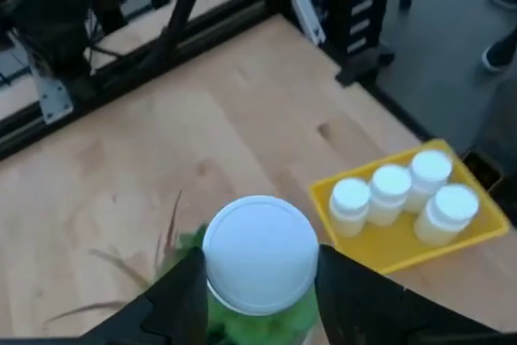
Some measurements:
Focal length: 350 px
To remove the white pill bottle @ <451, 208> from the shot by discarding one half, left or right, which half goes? Right
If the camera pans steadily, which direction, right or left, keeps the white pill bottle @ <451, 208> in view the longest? Right
